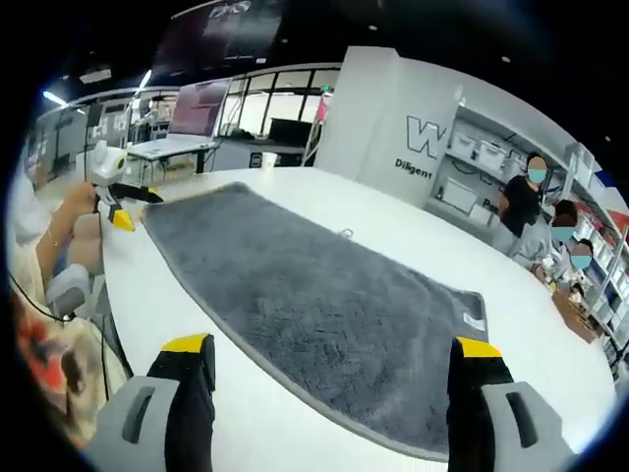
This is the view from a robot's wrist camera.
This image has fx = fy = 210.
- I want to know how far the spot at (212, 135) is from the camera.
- About 55.2 cm.
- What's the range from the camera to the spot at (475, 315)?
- About 30.9 cm.
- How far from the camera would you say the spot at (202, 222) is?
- About 36.5 cm.
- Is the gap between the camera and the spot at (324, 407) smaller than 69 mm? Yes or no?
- No.
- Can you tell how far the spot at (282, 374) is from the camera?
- About 17.1 cm.
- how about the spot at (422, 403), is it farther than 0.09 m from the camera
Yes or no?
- Yes.
